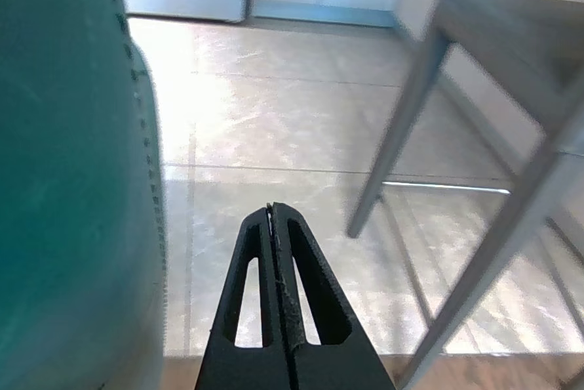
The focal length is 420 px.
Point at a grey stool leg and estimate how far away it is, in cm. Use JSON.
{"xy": [421, 79], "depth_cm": 81.2}
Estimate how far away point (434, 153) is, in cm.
147.9
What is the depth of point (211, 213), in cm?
114.3
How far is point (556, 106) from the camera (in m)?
0.471
